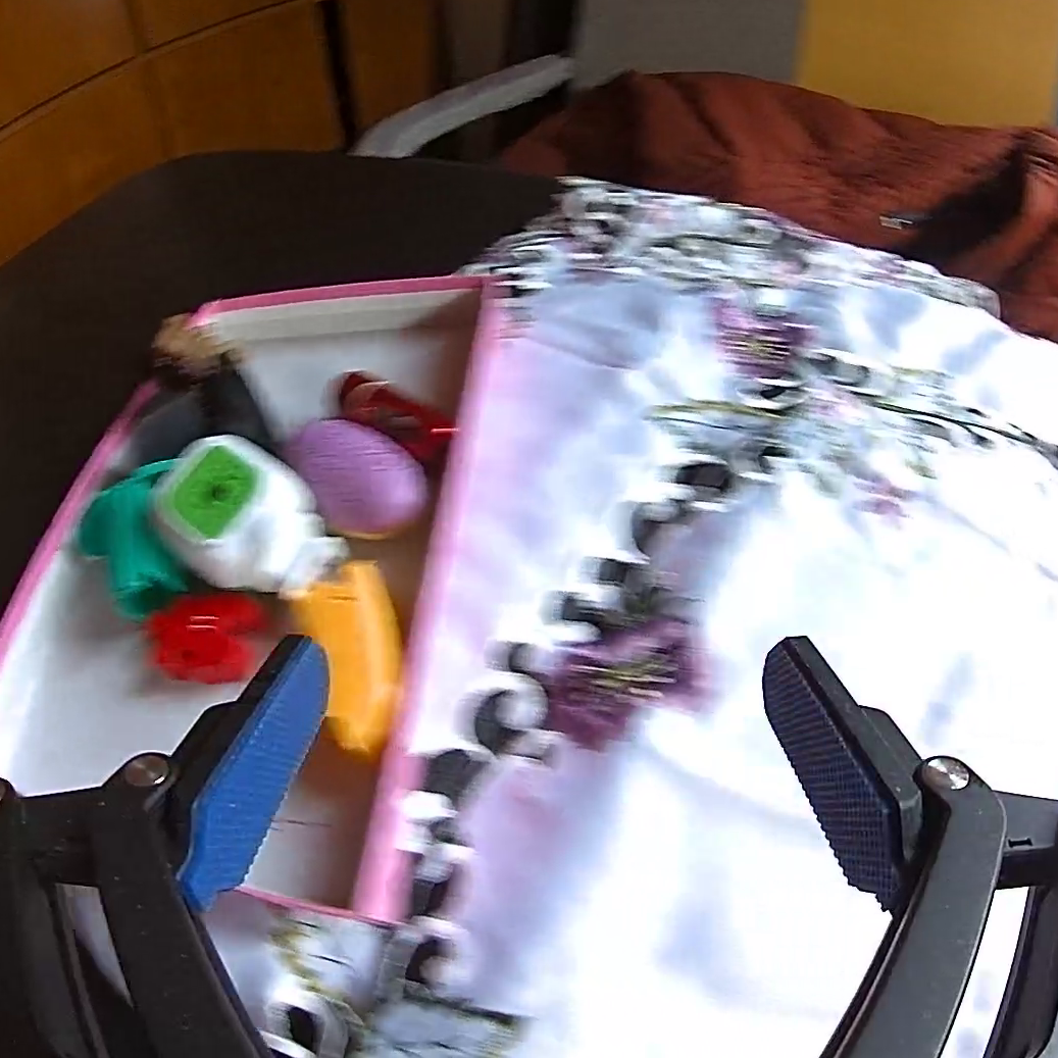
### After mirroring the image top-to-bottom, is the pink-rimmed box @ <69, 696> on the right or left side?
Left.

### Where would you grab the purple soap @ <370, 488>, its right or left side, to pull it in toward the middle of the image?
Right.

